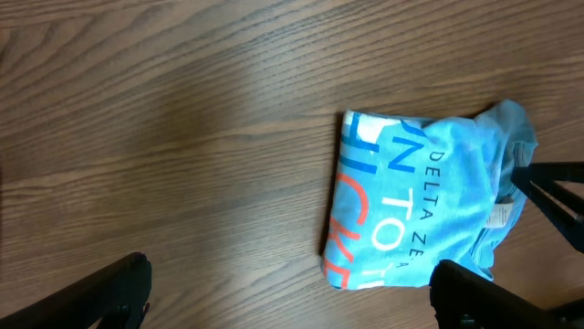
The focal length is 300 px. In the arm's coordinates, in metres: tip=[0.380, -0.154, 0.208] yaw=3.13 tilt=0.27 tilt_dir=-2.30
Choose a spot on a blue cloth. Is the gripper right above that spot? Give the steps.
Blue cloth: at (426, 167)
Going straight down, the gripper lands at: (254, 145)
Gap right in the image ≈ 0.162 m
Gap up in the image ≈ -0.017 m
Image right, in the arm's axes = (cos(yaw), sin(yaw)) = (cos(3.13), sin(3.13)) = (-1.000, 0.012)
Image up, in the arm's axes = (-sin(yaw), cos(yaw)) = (-0.012, -1.000)
Move = gap right × image right + gap up × image up = 0.162 × (-1.000, 0.012) + (-0.017) × (-0.012, -1.000) = (-0.162, 0.019) m
New position = tip + move = (0.380, -0.154) + (-0.162, 0.019) = (0.218, -0.135) m
Distance to move = √((-0.162)² + 0.019²) = 0.163 m
Lined up (within 0.02 m)? 0.163 ≥ 0.02, so no
